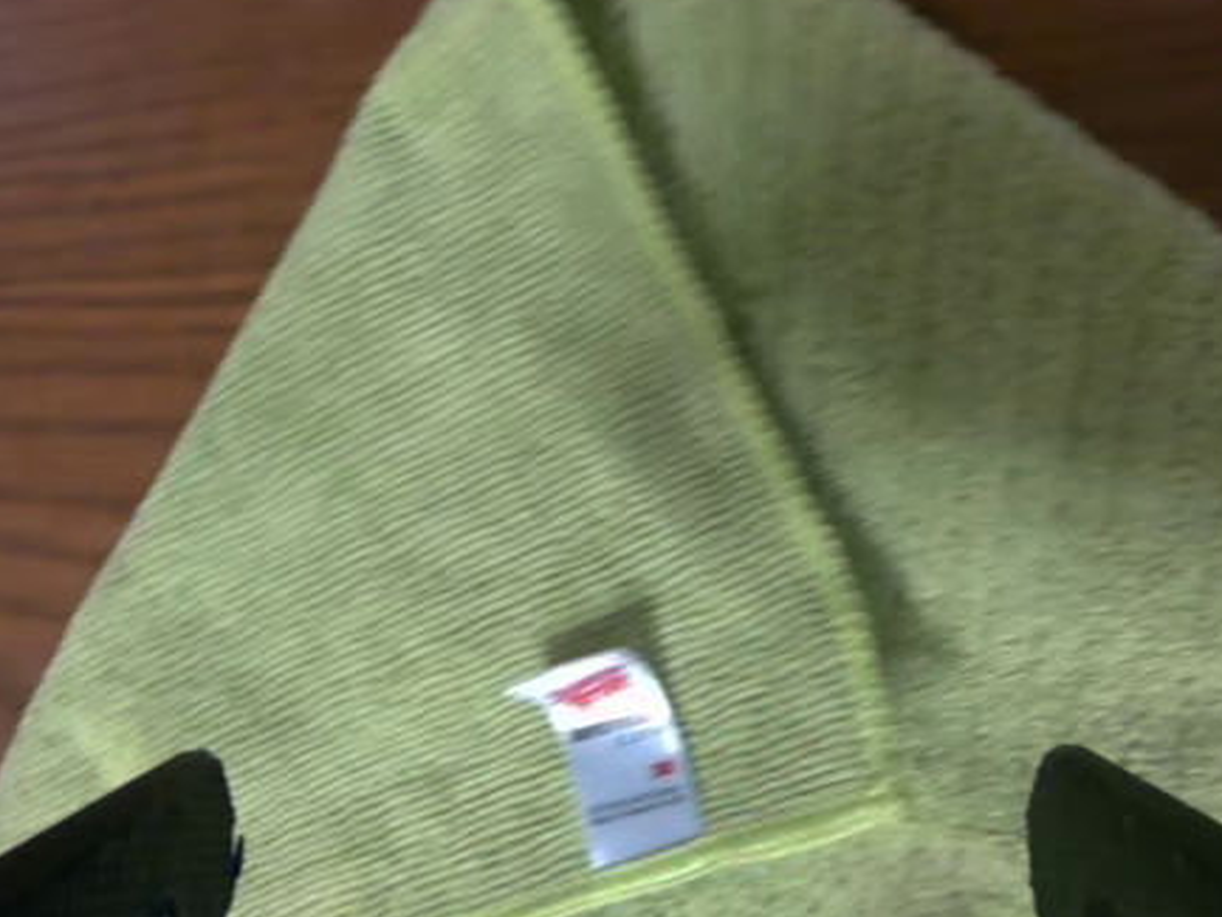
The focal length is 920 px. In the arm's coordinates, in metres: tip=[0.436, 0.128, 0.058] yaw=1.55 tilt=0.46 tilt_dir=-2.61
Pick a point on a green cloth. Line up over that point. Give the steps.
Green cloth: at (749, 373)
Going straight down, the gripper lands at: (716, 666)
Gap right in the image ≈ 0.005 m
Gap up in the image ≈ 0.051 m
Image right, in the arm's axes = (cos(yaw), sin(yaw)) = (cos(1.55), sin(1.55)) = (0.021, 1.000)
Image up, in the arm's axes = (-sin(yaw), cos(yaw)) = (-1.000, 0.021)
Move = gap right × image right + gap up × image up = 0.005 × (0.021, 1.000) + 0.051 × (-1.000, 0.021) = (-0.051, 0.006) m
New position = tip + move = (0.436, 0.128) + (-0.051, 0.006) = (0.385, 0.134) m
Length of the move = √((-0.051)² + 0.006²) = 0.051 m
Already lined up (within 0.02 m)? 0.051 ≥ 0.02, so no
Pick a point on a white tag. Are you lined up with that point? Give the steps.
White tag: at (599, 695)
Going straight down, the gripper lands at: (716, 666)
Gap right in the image ≈ -0.021 m
Gap up in the image ≈ -0.007 m
Image right, in the arm's axes = (cos(yaw), sin(yaw)) = (cos(1.55), sin(1.55)) = (0.021, 1.000)
Image up, in the arm's axes = (-sin(yaw), cos(yaw)) = (-1.000, 0.021)
Move = gap right × image right + gap up × image up = -0.021 × (0.021, 1.000) + (-0.007) × (-1.000, 0.021) = (0.007, -0.021) m
New position = tip + move = (0.436, 0.128) + (0.007, -0.021) = (0.443, 0.107) m
Length of the move = √(0.007² + (-0.021)²) = 0.022 m
Lined up (within 0.02 m)? 0.022 ≥ 0.02, so no
